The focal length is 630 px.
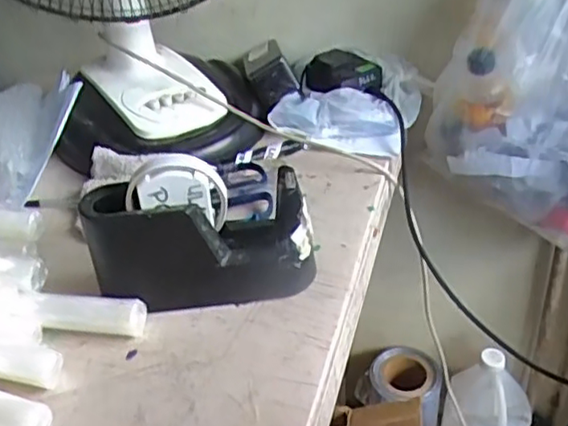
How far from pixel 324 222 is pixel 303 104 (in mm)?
210

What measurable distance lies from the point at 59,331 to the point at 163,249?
11.9cm

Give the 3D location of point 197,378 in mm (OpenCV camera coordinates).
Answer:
(-67, 129, 493)

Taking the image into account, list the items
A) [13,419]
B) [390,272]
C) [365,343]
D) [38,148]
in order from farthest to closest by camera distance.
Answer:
[365,343]
[390,272]
[38,148]
[13,419]

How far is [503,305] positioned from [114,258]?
729 mm

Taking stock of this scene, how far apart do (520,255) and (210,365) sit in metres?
0.624

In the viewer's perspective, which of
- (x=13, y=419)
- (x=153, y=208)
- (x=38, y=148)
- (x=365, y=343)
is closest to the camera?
(x=13, y=419)

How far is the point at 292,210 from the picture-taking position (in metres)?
0.515

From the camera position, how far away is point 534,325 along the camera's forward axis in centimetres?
107.2

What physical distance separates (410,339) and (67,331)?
0.797 m

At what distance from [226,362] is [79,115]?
432 mm

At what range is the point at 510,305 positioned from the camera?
3.422ft

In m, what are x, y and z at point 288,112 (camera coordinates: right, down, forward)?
(0.006, -0.123, 0.781)

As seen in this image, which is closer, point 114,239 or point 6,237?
point 114,239

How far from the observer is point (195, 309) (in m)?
0.555

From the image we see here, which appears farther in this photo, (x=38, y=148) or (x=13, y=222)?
(x=38, y=148)

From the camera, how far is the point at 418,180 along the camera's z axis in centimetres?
82.5

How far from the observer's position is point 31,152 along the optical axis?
758 mm

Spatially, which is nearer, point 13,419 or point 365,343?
point 13,419

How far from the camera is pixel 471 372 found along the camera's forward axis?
1.114 meters

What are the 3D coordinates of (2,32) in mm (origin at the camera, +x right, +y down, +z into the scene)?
(-426, -272, 961)

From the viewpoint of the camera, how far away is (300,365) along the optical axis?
49.6cm

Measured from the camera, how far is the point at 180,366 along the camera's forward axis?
50.4 cm
